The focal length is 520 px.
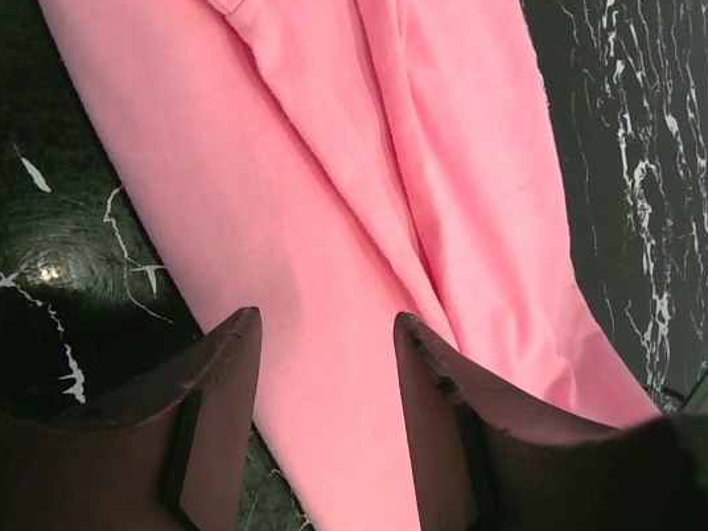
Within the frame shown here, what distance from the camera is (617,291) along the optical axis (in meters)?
0.364

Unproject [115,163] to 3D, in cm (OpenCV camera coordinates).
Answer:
(-6.8, -2.9, 14.3)

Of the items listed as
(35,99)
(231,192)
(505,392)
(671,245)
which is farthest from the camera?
(671,245)

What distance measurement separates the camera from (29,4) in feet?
0.430

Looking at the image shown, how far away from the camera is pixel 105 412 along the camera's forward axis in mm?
75

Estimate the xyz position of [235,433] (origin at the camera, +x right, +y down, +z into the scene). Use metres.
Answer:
(-0.027, 0.038, 0.116)

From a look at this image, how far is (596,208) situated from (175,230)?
0.286 metres

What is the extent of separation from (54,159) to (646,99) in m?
0.411

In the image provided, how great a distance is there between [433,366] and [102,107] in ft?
0.367

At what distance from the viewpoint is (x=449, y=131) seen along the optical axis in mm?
220

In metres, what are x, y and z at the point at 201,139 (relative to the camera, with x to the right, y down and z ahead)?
(-0.047, -0.038, 0.155)

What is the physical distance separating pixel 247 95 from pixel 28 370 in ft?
0.336

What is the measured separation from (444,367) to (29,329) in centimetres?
10.7

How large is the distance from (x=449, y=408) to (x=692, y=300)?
473 millimetres

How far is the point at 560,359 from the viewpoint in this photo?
294 mm

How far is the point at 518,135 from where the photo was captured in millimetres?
260

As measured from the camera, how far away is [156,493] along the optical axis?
0.072 meters

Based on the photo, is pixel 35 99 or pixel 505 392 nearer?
pixel 505 392

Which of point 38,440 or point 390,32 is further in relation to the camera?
point 390,32

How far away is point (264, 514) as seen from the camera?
0.180 metres

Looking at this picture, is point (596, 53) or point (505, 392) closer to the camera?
point (505, 392)

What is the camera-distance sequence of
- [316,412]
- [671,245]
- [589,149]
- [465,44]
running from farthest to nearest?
[671,245], [589,149], [465,44], [316,412]

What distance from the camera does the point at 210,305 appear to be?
6.37 inches
